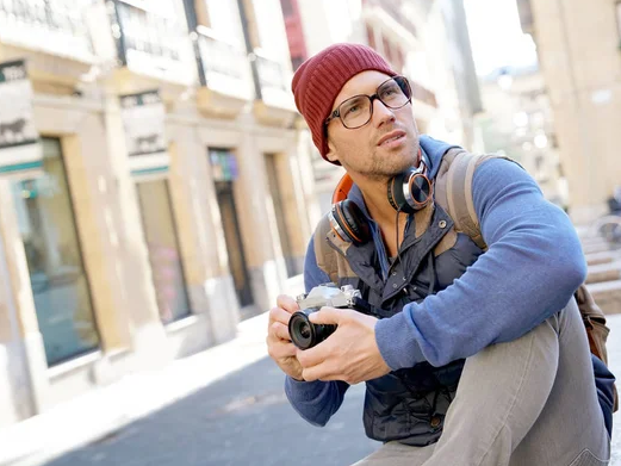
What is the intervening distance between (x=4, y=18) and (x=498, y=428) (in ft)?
31.9

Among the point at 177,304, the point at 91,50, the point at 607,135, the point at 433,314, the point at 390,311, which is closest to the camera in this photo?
the point at 433,314

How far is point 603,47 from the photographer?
2405 centimetres

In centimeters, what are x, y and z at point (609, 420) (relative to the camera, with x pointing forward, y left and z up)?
(215, -74, -47)

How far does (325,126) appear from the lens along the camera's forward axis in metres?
2.45

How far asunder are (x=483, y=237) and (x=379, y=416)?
0.59m

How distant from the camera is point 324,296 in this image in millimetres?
2043

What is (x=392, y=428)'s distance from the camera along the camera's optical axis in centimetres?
231

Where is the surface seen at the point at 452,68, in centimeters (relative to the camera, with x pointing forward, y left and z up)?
(5207, -854, 991)

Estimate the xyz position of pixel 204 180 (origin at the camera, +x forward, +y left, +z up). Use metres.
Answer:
(15.82, 1.94, 0.96)

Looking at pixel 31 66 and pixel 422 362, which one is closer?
pixel 422 362

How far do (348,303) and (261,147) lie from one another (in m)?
17.6

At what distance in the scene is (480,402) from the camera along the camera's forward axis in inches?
70.4

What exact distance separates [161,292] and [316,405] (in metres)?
11.8

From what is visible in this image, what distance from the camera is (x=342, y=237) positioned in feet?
7.79

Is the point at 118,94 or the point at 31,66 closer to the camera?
the point at 31,66

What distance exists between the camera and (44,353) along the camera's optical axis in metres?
10.6

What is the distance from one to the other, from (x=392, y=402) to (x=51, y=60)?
32.0 feet

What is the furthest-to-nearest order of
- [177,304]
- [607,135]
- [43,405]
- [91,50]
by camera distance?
[607,135] → [177,304] → [91,50] → [43,405]

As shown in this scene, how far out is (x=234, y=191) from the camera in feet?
59.6

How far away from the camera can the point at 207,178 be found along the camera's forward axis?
15982 millimetres

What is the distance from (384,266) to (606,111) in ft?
76.8

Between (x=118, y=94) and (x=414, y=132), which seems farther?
(x=118, y=94)
